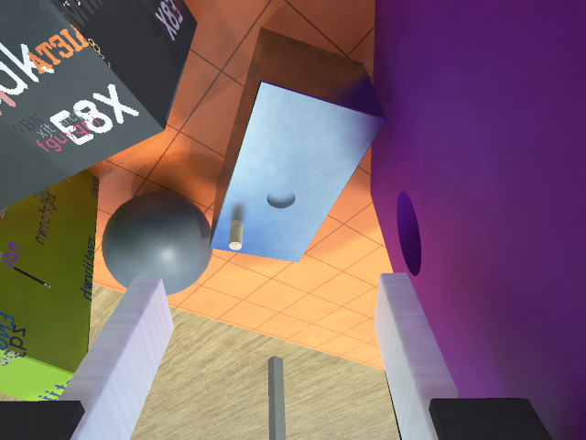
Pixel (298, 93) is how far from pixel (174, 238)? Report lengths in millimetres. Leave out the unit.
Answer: 112
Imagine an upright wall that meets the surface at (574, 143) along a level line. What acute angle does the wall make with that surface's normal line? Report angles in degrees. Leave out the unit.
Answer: 90
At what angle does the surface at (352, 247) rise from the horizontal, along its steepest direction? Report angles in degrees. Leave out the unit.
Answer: 0
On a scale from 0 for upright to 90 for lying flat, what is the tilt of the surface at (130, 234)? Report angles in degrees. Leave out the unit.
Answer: 27
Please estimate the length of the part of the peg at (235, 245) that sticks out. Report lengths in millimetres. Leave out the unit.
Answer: 15
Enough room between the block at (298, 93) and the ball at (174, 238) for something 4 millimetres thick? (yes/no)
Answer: Yes
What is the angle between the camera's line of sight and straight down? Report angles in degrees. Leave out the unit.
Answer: 48
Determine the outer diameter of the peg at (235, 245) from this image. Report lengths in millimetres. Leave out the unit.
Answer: 7
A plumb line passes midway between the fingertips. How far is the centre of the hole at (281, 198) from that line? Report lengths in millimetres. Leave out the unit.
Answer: 23
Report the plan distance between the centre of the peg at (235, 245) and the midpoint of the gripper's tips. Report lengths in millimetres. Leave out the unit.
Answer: 45
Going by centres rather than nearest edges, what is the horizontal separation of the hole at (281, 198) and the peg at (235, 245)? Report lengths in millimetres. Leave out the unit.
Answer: 30
